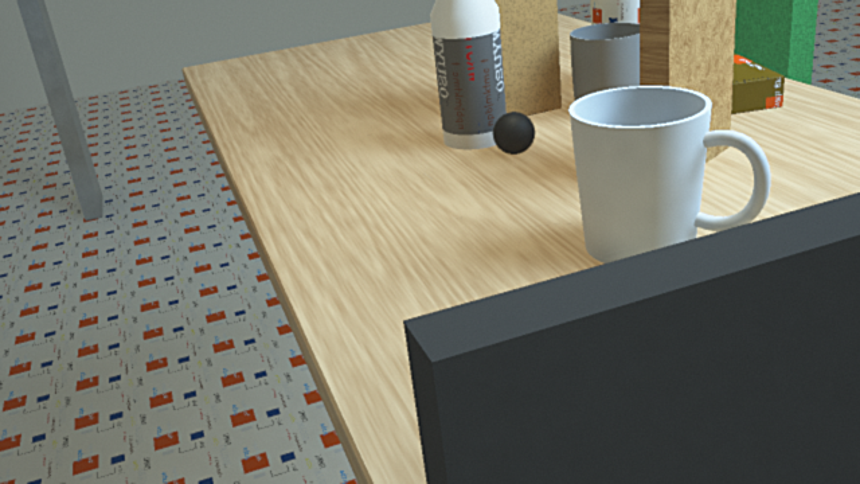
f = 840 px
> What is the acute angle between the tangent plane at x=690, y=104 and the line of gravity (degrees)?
4°
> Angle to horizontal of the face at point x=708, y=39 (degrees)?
90°
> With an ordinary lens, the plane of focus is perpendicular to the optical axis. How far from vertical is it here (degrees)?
25°
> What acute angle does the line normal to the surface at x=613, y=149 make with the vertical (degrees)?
86°
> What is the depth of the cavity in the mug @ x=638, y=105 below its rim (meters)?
0.096 m
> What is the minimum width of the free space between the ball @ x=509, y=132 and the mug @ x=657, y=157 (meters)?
0.166 m
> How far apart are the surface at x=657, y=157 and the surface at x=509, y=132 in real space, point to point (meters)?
0.259 m
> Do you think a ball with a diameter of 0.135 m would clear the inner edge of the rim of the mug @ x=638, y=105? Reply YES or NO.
NO
